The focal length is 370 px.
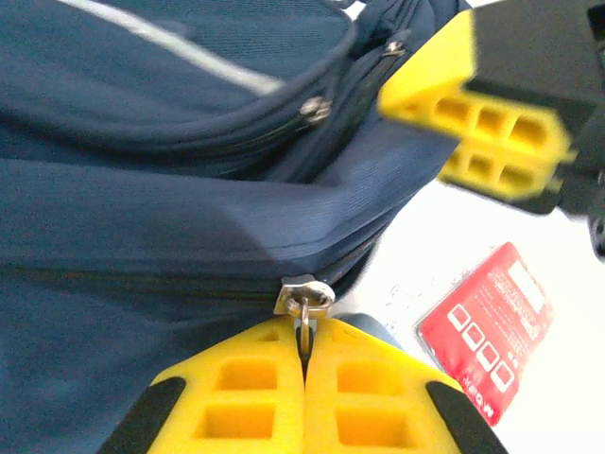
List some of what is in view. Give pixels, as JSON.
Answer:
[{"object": "bag", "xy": [142, 190]}]

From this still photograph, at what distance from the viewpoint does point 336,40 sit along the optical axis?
16.7cm

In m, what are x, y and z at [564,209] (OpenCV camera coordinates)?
(0.087, -0.005, 0.120)

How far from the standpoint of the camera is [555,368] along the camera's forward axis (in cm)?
30.3

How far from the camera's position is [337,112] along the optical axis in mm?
153

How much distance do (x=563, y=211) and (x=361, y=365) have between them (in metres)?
0.096

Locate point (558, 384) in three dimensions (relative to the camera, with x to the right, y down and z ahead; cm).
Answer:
(20.8, 12.9, 29.6)

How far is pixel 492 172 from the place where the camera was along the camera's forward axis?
4.91 inches

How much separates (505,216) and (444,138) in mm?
303

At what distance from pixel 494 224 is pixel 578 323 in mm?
120

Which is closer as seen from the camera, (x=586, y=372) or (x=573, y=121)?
(x=573, y=121)

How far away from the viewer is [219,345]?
75 millimetres

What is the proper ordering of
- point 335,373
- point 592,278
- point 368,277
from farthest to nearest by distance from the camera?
point 592,278, point 368,277, point 335,373

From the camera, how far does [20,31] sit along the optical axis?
12.4 centimetres

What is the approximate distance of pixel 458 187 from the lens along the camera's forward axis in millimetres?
139

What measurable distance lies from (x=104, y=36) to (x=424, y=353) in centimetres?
24.9

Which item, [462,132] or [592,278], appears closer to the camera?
[462,132]

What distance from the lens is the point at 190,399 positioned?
58mm
